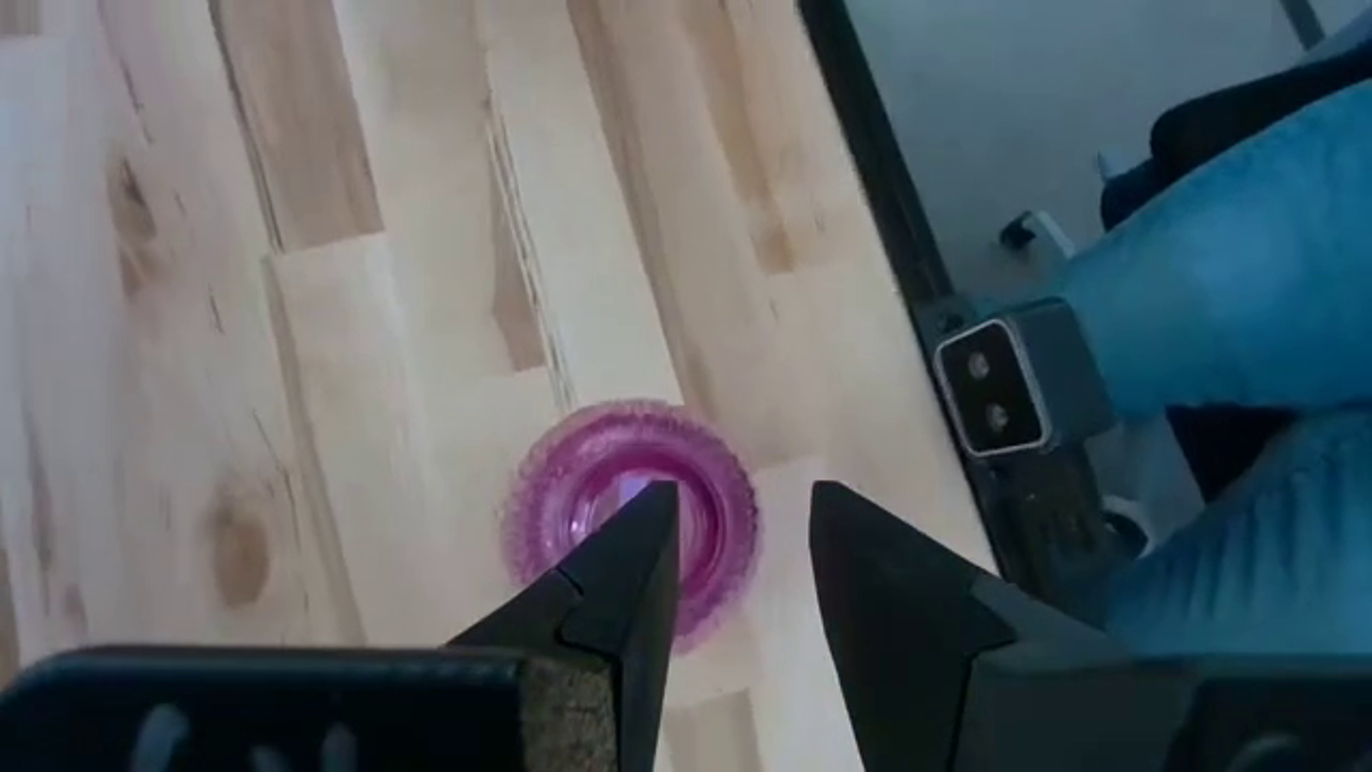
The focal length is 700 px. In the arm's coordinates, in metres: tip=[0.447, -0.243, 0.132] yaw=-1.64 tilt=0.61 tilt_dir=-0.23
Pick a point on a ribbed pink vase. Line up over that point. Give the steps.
Ribbed pink vase: pixel (622, 447)
Spot straight below the gripper: (724, 525)
Offset right in the picture ≈ -0.021 m
Offset up in the picture ≈ 0.017 m
Picture right, in the arm's axes = (cos(yaw), sin(yaw)) = (cos(-1.64), sin(-1.64)) = (-0.069, -0.998)
Picture up, in the arm's axes = (-sin(yaw), cos(yaw)) = (0.998, -0.069)
Move = offset right * picture right + offset up * picture up = -0.021 * (-0.069, -0.998) + 0.017 * (0.998, -0.069) = (0.018, 0.020) m
Target = tip + move = (0.447, -0.243) + (0.018, 0.020) = (0.465, -0.223) m
Length of the move = sqrt(0.018^2 + 0.020^2) = 0.027 m
Lined up to begin with (within 0.02 m)? 0.027 >= 0.02, so no
